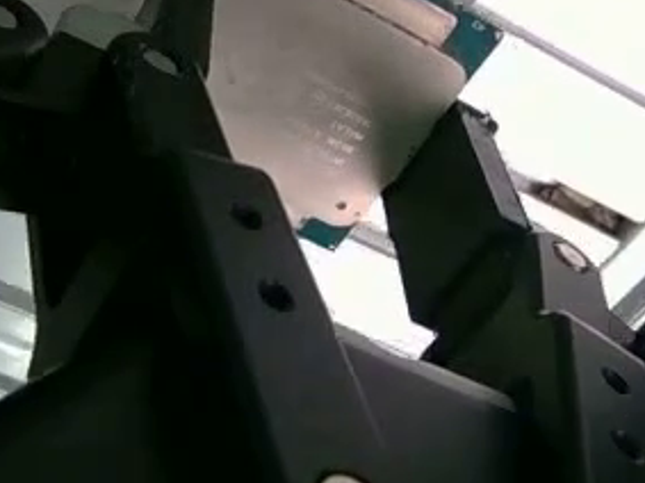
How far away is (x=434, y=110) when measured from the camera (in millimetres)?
149

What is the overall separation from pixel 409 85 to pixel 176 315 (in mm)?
77

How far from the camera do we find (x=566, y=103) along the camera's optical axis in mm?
249

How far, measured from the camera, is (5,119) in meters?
0.101

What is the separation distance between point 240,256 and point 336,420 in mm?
18

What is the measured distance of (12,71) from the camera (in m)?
0.100

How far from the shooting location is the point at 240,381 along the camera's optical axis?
0.070m

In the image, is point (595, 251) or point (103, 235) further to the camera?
point (595, 251)

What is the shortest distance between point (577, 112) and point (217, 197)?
18.5 centimetres

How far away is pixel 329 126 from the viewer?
150 mm

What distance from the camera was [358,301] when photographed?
29.3 cm

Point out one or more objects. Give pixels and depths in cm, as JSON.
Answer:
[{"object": "cpu", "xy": [331, 87], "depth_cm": 14.5}]

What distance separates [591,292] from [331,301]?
0.571 feet

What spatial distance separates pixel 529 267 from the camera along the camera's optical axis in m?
0.122

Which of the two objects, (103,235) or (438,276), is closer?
(103,235)

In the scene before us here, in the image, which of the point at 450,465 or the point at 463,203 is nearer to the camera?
the point at 450,465

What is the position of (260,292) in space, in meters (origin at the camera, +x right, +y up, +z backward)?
(-0.006, -0.004, -0.081)

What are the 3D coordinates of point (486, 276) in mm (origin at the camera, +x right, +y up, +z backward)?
(23, -5, -131)
